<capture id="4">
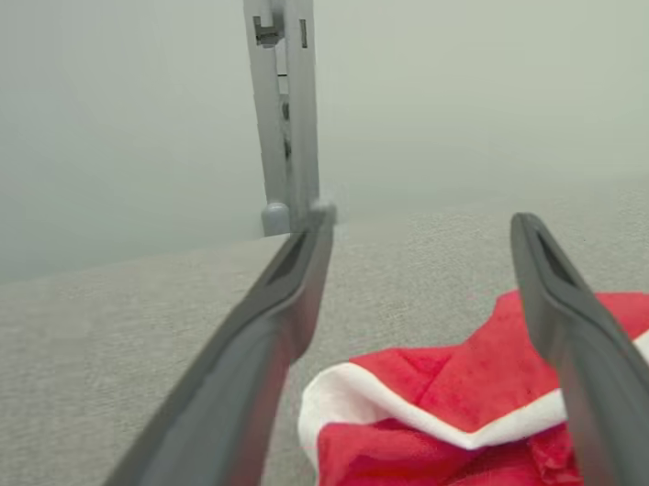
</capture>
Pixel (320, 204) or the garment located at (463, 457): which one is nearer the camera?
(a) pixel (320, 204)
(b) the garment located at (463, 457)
(b) the garment located at (463, 457)
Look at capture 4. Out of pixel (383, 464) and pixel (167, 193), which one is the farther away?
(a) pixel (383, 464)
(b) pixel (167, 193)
(b) pixel (167, 193)
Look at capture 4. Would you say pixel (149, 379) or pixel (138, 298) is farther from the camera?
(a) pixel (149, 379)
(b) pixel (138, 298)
(b) pixel (138, 298)
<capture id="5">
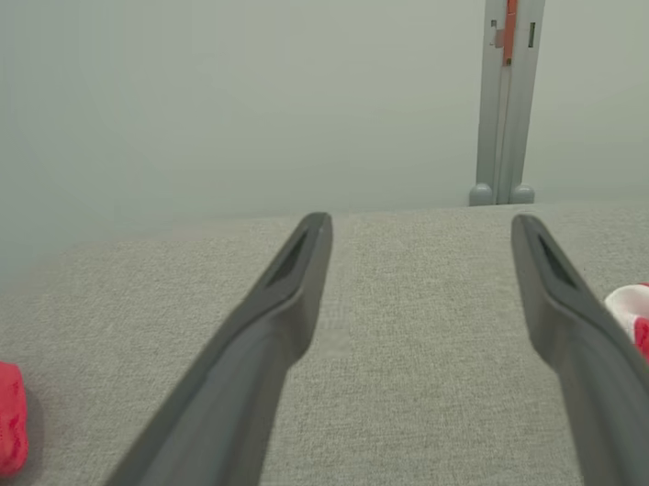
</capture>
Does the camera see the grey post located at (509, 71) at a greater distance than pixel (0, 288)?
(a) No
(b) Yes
(b) Yes
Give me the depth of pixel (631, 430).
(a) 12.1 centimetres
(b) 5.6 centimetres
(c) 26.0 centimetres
(b) 5.6 centimetres
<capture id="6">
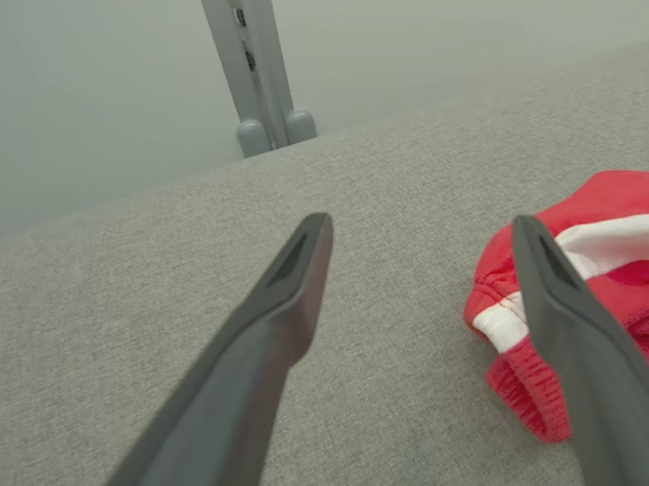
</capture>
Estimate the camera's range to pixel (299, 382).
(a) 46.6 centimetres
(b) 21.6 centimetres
(b) 21.6 centimetres
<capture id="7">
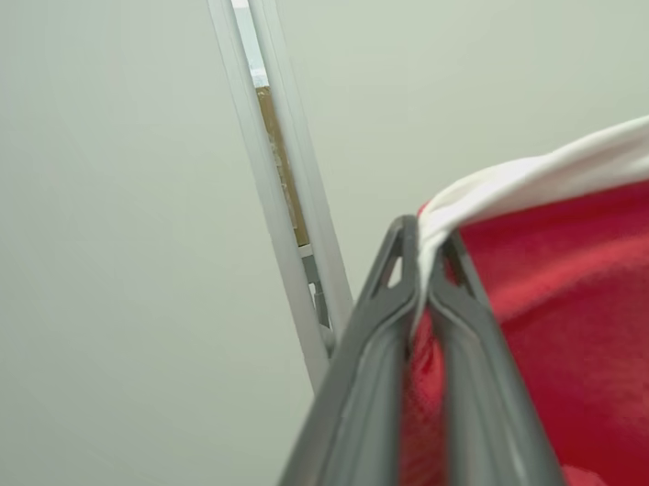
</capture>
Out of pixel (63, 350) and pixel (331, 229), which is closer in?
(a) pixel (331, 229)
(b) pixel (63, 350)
(b) pixel (63, 350)
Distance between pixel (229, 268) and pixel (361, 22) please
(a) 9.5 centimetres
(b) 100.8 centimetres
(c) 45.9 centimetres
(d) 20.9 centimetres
(c) 45.9 centimetres
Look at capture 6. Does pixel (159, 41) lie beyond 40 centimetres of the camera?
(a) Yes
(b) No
(a) Yes
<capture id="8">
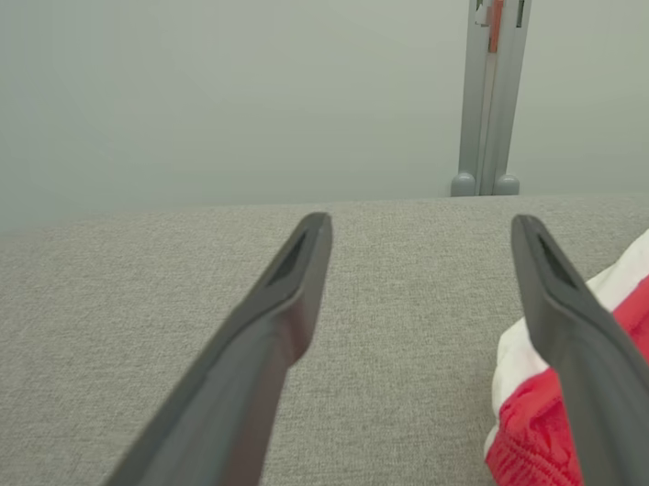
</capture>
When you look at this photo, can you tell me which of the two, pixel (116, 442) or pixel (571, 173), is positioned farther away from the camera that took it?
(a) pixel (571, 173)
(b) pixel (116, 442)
(a) pixel (571, 173)
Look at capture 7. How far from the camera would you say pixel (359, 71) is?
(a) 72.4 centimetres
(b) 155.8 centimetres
(a) 72.4 centimetres
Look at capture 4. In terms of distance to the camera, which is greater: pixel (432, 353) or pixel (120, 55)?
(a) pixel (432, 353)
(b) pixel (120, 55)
(b) pixel (120, 55)
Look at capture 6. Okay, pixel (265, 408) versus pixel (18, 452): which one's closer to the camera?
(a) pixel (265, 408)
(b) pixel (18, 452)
(a) pixel (265, 408)
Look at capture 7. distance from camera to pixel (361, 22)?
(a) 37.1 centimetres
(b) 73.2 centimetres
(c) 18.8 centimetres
(b) 73.2 centimetres
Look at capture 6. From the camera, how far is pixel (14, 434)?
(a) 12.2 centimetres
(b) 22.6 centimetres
(b) 22.6 centimetres
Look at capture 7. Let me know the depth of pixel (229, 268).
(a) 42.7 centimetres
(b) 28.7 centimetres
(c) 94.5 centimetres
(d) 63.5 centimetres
(d) 63.5 centimetres
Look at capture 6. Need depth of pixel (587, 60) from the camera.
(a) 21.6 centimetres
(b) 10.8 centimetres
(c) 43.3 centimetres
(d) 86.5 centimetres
(c) 43.3 centimetres
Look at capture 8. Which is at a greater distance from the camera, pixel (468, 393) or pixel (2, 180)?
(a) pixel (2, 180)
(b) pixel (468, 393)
(a) pixel (2, 180)
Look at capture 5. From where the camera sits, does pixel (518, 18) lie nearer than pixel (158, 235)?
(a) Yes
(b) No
(b) No
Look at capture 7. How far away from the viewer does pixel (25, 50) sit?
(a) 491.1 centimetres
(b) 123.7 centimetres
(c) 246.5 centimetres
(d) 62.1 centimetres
(d) 62.1 centimetres
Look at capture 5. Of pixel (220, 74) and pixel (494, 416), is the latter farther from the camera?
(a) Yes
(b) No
(b) No
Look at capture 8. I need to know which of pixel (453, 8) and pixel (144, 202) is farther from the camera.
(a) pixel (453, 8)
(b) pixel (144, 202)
(b) pixel (144, 202)
